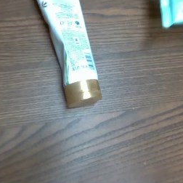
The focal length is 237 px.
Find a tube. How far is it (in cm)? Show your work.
Position in the image: (68, 42)
Edge pixels: (53, 44), (87, 34)
Span in pixels = √((87 − 53)² + (44 − 34)²) = 35 px
Physical span ≈ 5.0 cm
Depth = focal length × physical span ÷ span in pixels = 237 × 5.0 ÷ 35 = 33.9 cm
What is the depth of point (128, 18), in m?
0.371
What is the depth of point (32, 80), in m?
0.346
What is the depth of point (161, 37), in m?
0.374
